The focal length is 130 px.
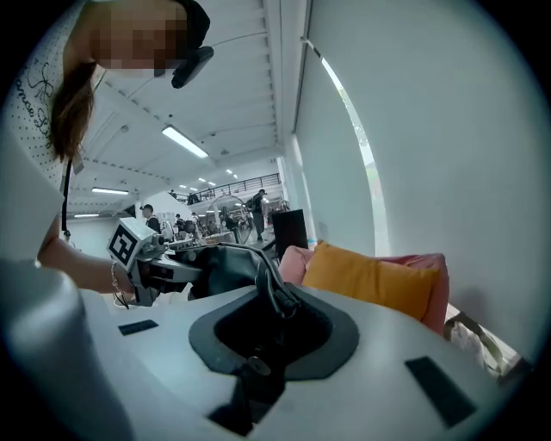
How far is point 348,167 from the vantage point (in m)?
0.869

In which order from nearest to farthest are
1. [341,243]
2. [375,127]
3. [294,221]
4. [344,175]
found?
[375,127]
[344,175]
[341,243]
[294,221]

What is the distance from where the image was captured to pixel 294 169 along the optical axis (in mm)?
2428

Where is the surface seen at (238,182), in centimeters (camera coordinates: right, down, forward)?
(-128.2, -129.2, 434.8)

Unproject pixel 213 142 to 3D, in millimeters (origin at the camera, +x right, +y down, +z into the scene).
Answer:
(-1391, -1729, 2522)

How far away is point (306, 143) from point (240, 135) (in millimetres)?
1643

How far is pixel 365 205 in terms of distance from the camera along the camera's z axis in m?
0.764

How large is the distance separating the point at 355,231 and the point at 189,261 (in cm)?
110.3

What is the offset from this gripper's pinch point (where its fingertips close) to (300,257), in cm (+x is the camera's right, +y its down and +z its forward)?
(12.6, 13.2, 50.8)

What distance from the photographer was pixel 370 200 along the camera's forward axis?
2.277 ft

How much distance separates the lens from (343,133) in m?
0.785

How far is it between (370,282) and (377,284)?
1.8 centimetres

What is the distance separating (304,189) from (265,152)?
1.721m

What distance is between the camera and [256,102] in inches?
67.41

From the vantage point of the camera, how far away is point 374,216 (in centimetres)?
68.3

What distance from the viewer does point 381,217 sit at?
0.620 meters

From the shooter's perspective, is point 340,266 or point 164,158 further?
point 164,158

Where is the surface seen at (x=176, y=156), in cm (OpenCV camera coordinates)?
(-242.7, -154.7, 255.9)

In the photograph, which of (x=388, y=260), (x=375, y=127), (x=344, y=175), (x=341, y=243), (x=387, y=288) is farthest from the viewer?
(x=341, y=243)

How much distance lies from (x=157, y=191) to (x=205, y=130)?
329.2cm

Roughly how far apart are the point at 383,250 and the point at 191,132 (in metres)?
3.201

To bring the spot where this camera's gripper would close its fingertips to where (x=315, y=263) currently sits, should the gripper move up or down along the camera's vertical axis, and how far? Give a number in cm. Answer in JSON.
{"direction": "down", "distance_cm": 9.6}

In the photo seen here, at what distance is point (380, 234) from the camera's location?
2.147 feet

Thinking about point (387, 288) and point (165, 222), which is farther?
point (165, 222)

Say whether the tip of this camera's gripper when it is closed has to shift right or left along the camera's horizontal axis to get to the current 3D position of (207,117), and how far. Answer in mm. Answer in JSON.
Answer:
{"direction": "left", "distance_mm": 1158}

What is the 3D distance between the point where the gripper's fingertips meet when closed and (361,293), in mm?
292

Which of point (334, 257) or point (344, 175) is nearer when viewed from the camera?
point (334, 257)
